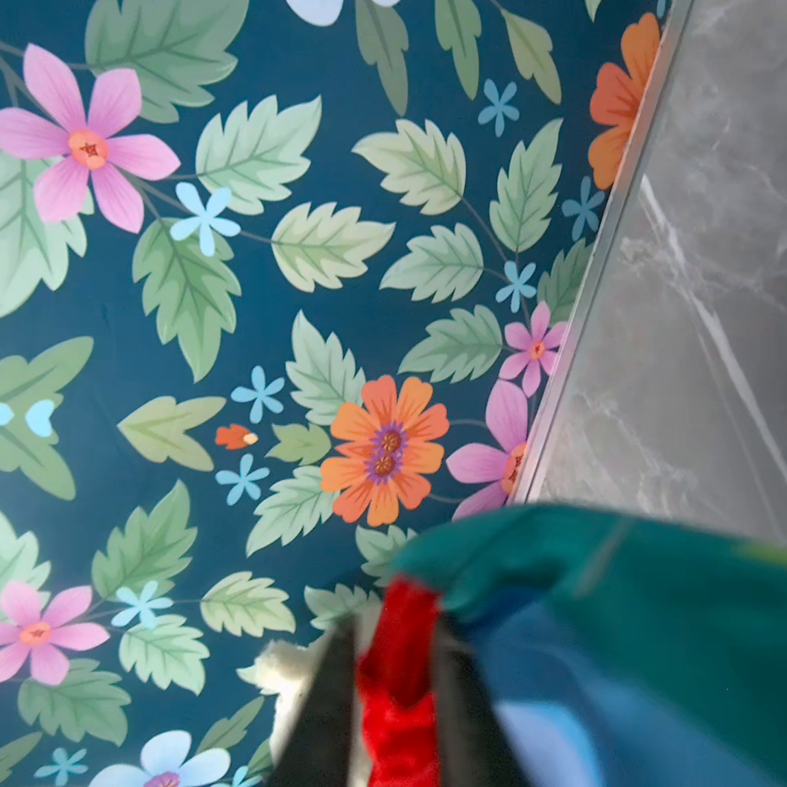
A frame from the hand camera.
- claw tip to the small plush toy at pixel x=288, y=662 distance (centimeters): 25.4
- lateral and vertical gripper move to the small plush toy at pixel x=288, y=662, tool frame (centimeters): left 7.7, down 20.5
